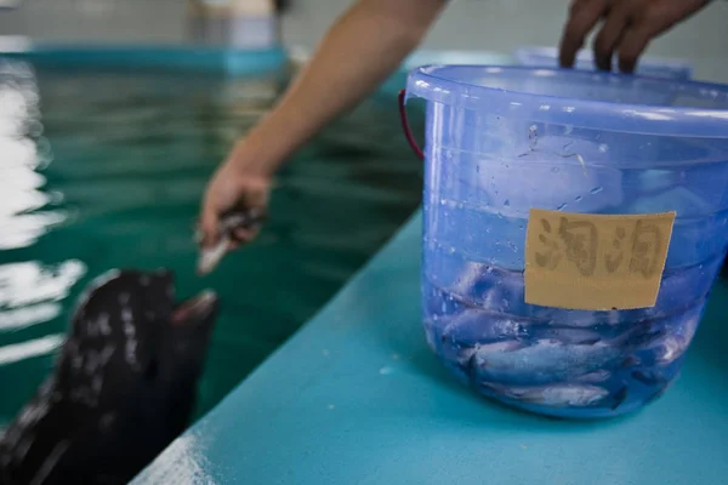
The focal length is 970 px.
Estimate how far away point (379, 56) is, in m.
1.149
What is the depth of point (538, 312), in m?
0.800
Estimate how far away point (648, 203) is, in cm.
76.8
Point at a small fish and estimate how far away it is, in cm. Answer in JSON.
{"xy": [544, 361], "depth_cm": 80.9}
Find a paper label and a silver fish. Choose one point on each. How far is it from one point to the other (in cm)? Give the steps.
Paper label: pixel (595, 258), depth ≈ 77.3 cm
Silver fish: pixel (555, 394), depth ≈ 82.2 cm
Offset in the image plane ≈ 11.9 cm
Depth offset = 82.2 − 77.3 = 4.9 cm
Straight-line distance = √(offset in the image plane² + depth offset²) = √(11.9² + 4.9²) = 12.9 cm
